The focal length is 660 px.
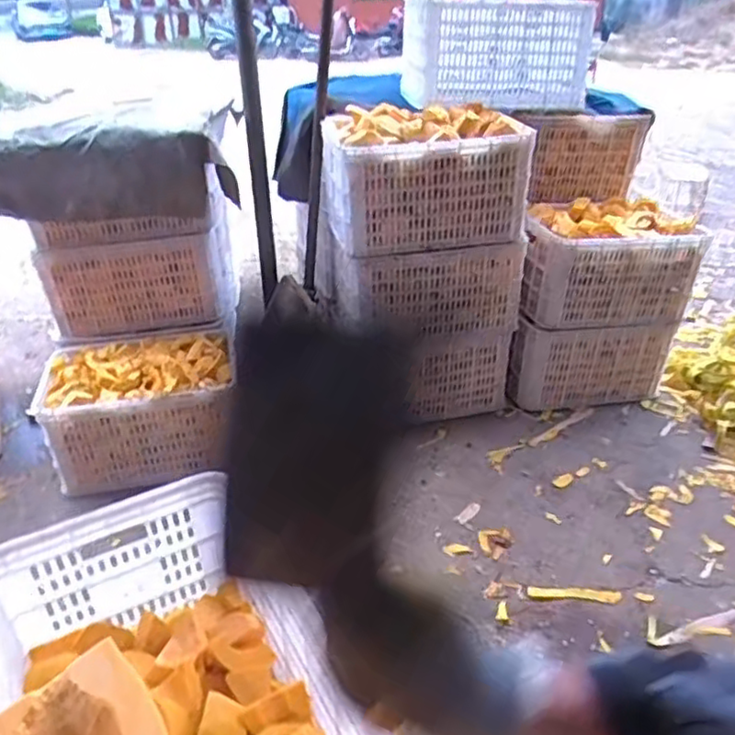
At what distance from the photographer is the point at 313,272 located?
2.229m

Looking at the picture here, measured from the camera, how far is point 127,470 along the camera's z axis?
172.2 cm

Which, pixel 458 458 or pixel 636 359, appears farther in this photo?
pixel 636 359

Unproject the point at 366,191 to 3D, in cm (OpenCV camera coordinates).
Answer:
(-0.3, -44.6, 166.1)

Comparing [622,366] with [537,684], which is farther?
[622,366]

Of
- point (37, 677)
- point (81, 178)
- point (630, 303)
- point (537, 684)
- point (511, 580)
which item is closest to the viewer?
point (537, 684)

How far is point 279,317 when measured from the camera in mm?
2173

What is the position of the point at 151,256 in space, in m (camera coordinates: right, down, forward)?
(-0.619, -0.317, 1.875)

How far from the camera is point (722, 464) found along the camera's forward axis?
6.244ft

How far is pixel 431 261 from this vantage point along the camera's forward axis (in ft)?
5.792

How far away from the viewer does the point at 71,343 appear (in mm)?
1934

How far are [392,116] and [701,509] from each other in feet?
4.487

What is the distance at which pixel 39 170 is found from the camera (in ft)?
5.521

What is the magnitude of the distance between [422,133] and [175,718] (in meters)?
1.458

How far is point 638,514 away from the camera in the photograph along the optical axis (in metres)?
1.652

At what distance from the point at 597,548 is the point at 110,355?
1.368 meters

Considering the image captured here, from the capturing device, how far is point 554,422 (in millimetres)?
2021

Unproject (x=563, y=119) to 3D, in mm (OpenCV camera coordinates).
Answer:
(723, -913, 2417)

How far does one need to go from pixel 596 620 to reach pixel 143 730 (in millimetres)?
1195

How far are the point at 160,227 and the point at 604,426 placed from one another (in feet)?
4.735

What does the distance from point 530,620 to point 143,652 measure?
0.799 m

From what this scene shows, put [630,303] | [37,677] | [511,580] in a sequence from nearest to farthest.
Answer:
1. [37,677]
2. [511,580]
3. [630,303]

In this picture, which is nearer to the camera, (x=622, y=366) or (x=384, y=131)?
(x=384, y=131)
